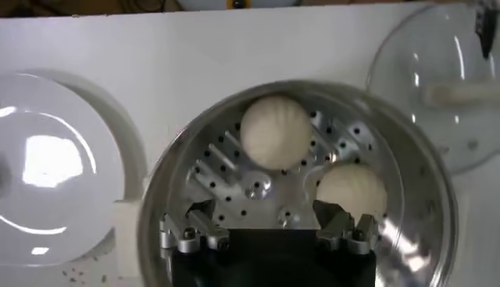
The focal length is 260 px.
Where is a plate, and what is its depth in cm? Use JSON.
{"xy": [47, 167], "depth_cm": 43.1}
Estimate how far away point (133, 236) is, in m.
0.255
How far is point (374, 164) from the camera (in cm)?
30.0
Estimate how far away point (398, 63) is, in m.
0.430
